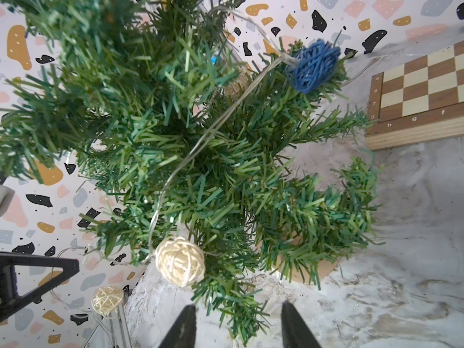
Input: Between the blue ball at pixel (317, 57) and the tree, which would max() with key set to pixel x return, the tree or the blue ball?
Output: the blue ball
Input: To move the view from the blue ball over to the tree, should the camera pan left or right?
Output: left
